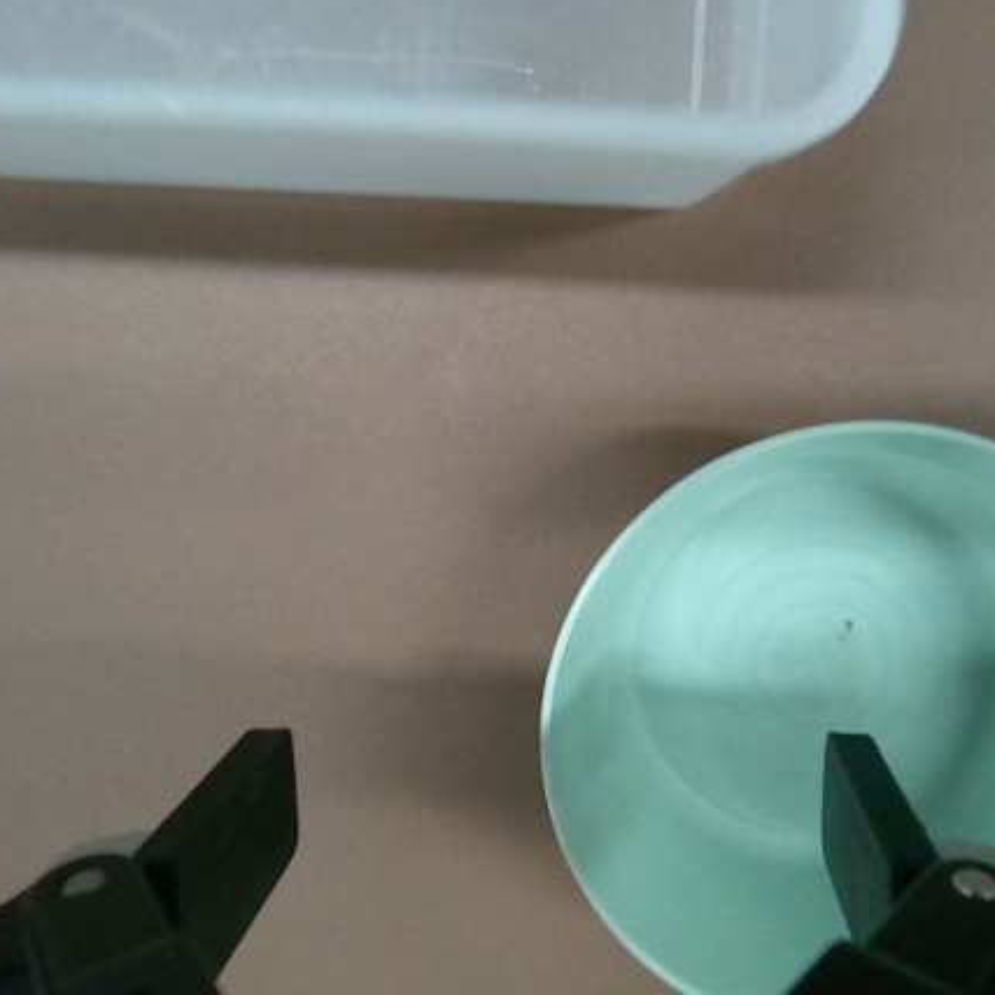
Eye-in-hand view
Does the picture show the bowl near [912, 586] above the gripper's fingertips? yes
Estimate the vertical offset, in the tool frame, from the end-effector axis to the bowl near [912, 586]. 0.026 meters up
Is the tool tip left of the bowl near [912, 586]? yes
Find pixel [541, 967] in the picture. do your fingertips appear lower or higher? higher
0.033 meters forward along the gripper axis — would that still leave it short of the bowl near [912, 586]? yes
